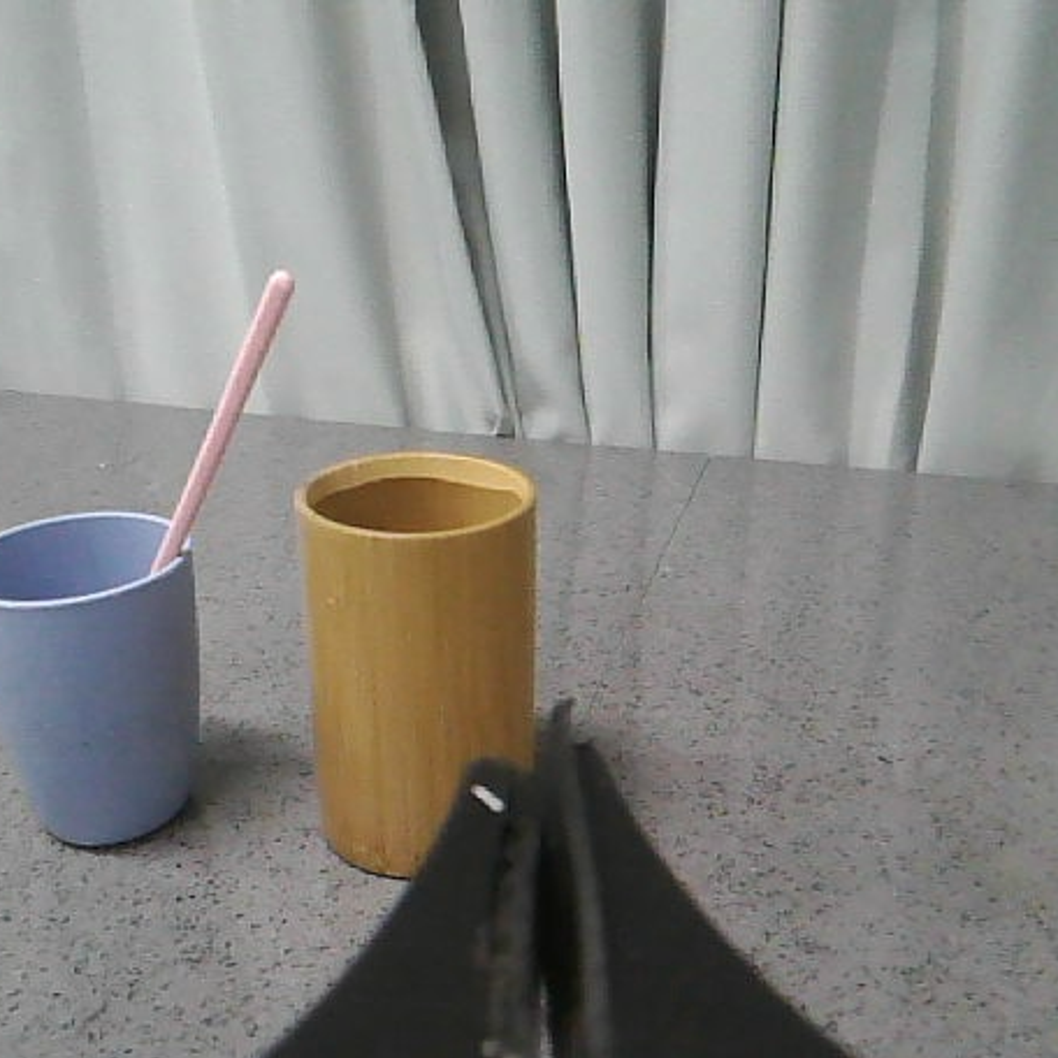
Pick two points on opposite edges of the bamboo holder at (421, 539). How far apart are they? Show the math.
Actual span ≈ 7.3 cm
Edge pixels: (312, 664), (532, 664)
Span in pixels = 532 - 312 = 220 px
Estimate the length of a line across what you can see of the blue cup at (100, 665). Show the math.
Actual span ≈ 12.1 cm
Edge pixels: (54, 517), (152, 829)
Span in pixels = sqrt((152 - 54)^2 + (829 - 517)^2) = 327 px
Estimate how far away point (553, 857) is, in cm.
9.3
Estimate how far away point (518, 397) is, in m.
0.847
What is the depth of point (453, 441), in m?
0.847
